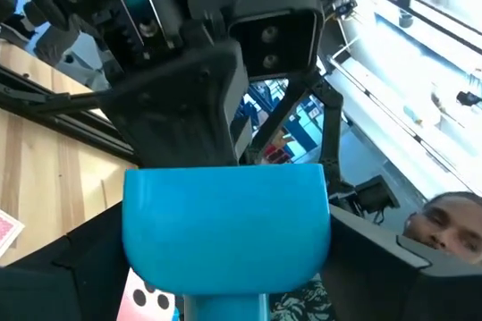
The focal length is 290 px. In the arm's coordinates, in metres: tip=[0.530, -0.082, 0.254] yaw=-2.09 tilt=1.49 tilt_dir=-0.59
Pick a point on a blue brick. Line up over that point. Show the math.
Blue brick: pixel (225, 226)
Going straight down, the gripper lands: below the picture
Error right in the picture: about -0.011 m
Error up in the picture: about -0.023 m, after correcting for the viewing angle (in raw pixels, the point is above the landing spot)
Picture right, in the arm's axes = (cos(yaw), sin(yaw)) = (cos(-2.09), sin(-2.09)) = (-0.496, -0.868)
Picture up, in the arm's axes = (-sin(yaw), cos(yaw)) = (0.868, -0.496)
Move = error right * picture right + error up * picture up = -0.011 * (-0.496, -0.868) + (-0.023) * (0.868, -0.496) = (-0.015, 0.021) m
Goal = tip + move = (0.530, -0.082) + (-0.015, 0.021) = (0.515, -0.061) m
Length of the move = sqrt((-0.015)^2 + 0.021^2) = 0.026 m
Lined up to begin with (within 0.02 m)? 0.026 >= 0.02, so no
